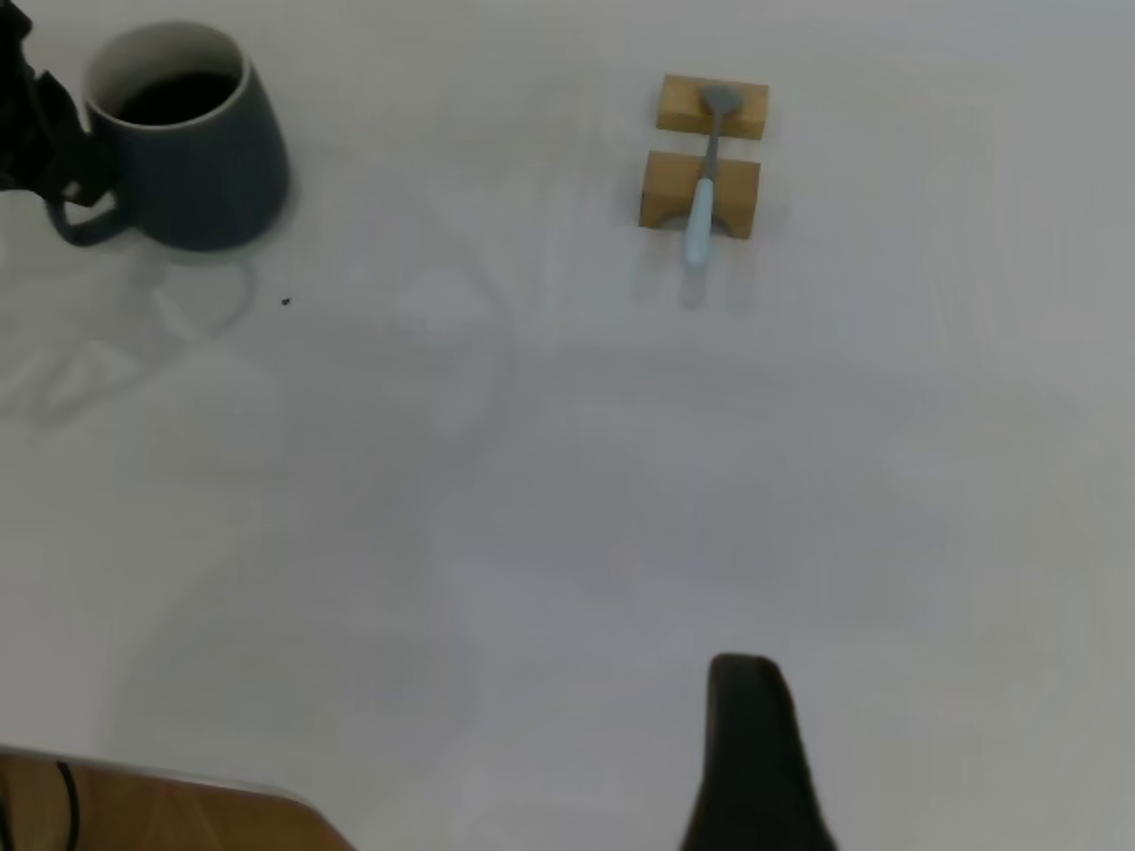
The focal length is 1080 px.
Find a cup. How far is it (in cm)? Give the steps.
Pixel: (206, 163)
Edge pixels: (90, 132), (282, 140)
Size in the image = sqrt((282 - 90)**2 + (140 - 132)**2) = 192 px
True size ~ 9.0 cm
Distance = focal length * true size / size in the image = 1080 * 9.0 / 192 = 50.6 cm
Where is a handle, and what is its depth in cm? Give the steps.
Pixel: (696, 243)
Edge pixels: (693, 270), (702, 178)
Size in the image = sqrt((702 - 693)**2 + (270 - 178)**2) = 92 px
True size ~ 5.0 cm
Distance = focal length * true size / size in the image = 1080 * 5.0 / 92 = 58.7 cm
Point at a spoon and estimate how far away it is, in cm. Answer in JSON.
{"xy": [719, 98], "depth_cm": 60.9}
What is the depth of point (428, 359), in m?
0.550
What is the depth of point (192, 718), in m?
0.460
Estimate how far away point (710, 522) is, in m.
0.507
